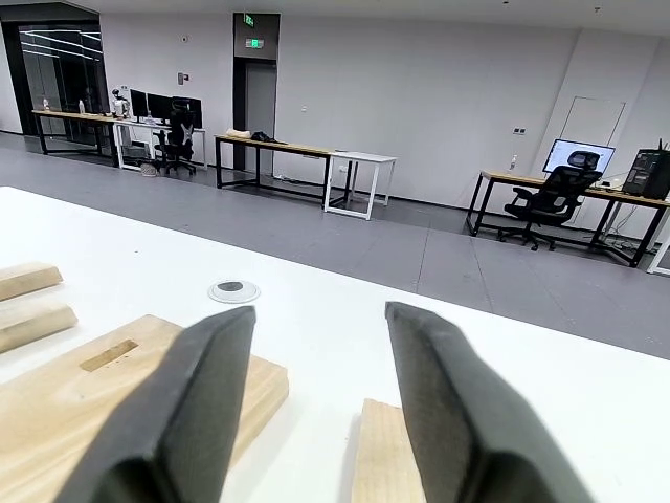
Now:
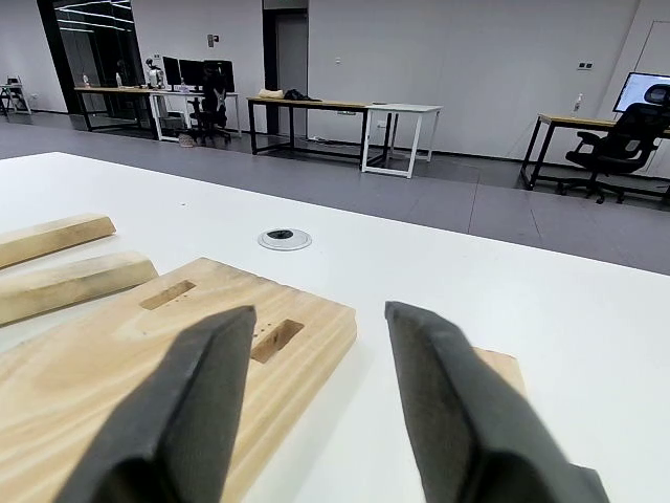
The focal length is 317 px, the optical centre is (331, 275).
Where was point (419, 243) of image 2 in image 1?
[358, 298]
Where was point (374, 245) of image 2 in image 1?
[317, 299]
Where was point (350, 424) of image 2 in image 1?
[272, 480]
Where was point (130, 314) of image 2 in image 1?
[69, 376]
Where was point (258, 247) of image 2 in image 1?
[207, 300]
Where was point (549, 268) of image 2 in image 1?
[466, 324]
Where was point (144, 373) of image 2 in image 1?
[80, 437]
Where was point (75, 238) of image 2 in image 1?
[19, 288]
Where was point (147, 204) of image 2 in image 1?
[97, 250]
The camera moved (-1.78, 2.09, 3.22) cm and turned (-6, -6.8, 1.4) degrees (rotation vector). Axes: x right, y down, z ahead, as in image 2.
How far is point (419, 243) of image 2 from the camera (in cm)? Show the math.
In image 1: (358, 298)
Lens distortion: small
Without the rotation = (358, 298) rotated by (6, 6.8, -1.4) degrees = (397, 264)
Parallax in x = 397 - 419 = -22 px
Pixels from centre = 397 - 331 = 66 px
Depth = (focal length · move right - pixels from centre · move ahead) / parallax = (317 · (-1.78) - 66 · 3.22) / (-22) = (-564.26 - 212.52) / (-22) = -776.78 / (-22) = 35.3 cm
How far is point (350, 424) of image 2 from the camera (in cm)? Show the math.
In image 1: (272, 480)
Lens distortion: small
Without the rotation = (272, 480) rotated by (6, 6.8, -1.4) degrees = (317, 434)
Parallax in x = 317 - 350 = -33 px
Pixels from centre = 317 - 331 = -14 px
Depth = (focal length · move right - pixels from centre · move ahead) / parallax = (317 · (-1.78) - (-14) · 3.22) / (-33) = (-564.26 - (-45.08)) / (-33) = -519.18 / (-33) = 15.7 cm
